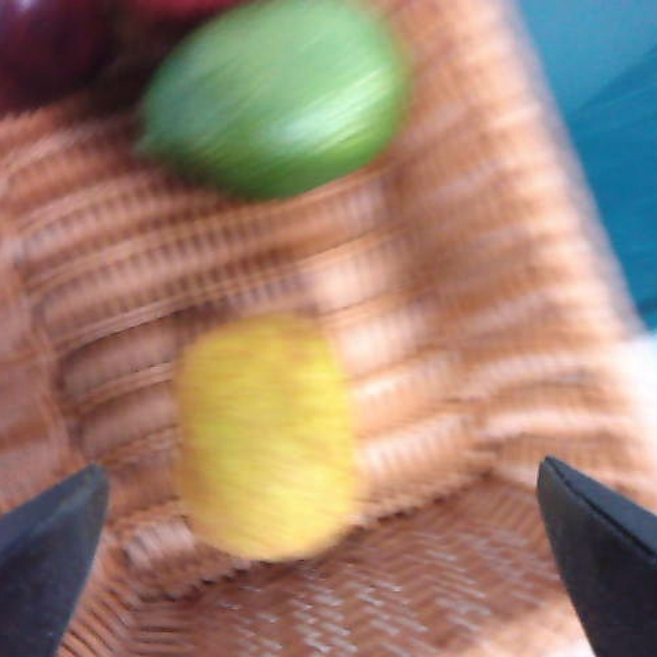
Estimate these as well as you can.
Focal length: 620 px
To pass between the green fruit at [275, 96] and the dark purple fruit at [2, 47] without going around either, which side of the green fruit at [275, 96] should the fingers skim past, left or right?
Left

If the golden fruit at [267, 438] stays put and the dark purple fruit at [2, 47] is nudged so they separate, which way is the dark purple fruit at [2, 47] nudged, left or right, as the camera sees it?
Left

